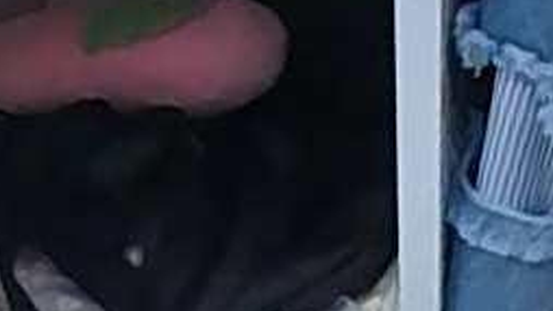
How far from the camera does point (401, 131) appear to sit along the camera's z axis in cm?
58.5

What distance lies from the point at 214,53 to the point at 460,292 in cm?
32.1

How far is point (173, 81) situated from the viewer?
2.903 feet

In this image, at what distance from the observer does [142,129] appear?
2.892 ft

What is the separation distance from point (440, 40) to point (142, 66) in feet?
1.166

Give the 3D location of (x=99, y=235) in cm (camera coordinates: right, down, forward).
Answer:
(-11.2, 5.1, 81.3)

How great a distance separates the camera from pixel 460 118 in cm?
65.8

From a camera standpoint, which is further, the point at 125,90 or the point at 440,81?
the point at 125,90

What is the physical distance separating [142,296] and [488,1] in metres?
0.348

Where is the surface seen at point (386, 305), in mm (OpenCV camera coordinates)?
(70, 96, 828)

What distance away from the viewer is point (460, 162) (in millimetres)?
634

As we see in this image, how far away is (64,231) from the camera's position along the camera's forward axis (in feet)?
2.751

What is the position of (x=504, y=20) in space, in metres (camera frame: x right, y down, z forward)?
(0.092, -0.054, 0.537)

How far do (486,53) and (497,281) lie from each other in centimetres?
11.3

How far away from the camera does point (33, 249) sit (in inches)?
33.92

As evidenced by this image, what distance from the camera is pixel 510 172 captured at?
0.577 m

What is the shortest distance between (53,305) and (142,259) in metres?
0.077

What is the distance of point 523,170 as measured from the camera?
0.571 metres

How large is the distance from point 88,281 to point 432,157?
12.76 inches
